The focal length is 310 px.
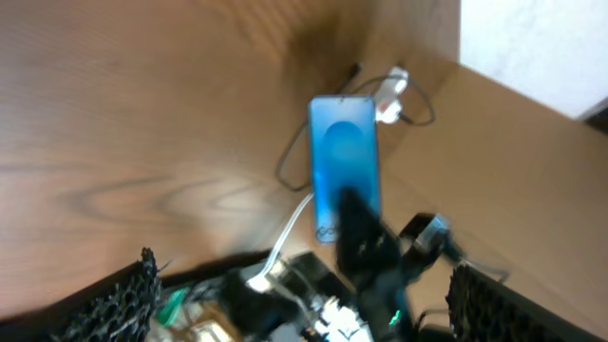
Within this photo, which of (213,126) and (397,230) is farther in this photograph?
(397,230)

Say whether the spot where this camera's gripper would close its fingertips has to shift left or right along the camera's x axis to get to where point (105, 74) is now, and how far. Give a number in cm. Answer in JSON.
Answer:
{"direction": "left", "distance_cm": 16.1}

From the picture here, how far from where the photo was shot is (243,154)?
45.5 cm

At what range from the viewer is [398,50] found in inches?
24.36

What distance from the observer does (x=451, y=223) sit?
0.950m

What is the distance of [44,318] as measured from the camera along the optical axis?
60 millimetres

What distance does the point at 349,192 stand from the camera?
0.323 m

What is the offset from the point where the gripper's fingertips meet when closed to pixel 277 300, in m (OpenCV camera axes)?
(-0.054, 0.213, 0.493)

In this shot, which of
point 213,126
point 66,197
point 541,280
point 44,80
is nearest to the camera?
point 44,80

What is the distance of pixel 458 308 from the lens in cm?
9.2

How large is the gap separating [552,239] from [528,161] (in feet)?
0.731

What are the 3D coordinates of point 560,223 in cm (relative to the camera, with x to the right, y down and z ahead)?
(68.7, 14.1, 82.5)

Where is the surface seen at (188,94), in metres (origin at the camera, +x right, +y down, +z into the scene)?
(-0.121, -0.079, 0.316)

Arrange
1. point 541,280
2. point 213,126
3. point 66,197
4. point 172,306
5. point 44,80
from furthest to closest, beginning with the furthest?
point 541,280 → point 172,306 → point 213,126 → point 66,197 → point 44,80

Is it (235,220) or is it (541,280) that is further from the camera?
(541,280)

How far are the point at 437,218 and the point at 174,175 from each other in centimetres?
31.0

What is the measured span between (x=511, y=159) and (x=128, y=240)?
973 millimetres

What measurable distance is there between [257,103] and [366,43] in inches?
9.11

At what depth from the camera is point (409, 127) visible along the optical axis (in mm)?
1038

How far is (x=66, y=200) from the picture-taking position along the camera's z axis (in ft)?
0.950

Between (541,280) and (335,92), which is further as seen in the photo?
(541,280)

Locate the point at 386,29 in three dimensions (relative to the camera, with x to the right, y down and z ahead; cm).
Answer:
(13.8, -24.5, 53.0)

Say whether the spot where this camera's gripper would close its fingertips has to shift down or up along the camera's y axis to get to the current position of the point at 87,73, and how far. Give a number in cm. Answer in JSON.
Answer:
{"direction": "up", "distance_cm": 10.9}

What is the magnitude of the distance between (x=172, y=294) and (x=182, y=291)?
20 mm

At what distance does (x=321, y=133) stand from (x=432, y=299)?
2.810 ft

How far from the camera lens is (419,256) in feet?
1.058

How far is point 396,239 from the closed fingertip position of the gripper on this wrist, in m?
0.238
